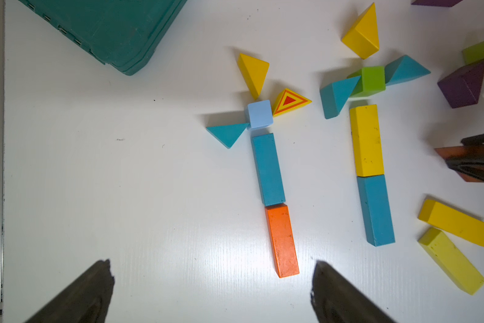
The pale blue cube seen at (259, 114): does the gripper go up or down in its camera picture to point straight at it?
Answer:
up
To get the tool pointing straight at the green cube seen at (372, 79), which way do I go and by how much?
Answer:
right: 0.207 m, then up: 0.051 m
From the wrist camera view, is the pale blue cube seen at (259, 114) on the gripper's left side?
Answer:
no
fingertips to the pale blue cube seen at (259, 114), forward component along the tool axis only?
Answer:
approx. 0.196 m
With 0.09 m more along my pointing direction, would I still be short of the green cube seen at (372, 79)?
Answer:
yes
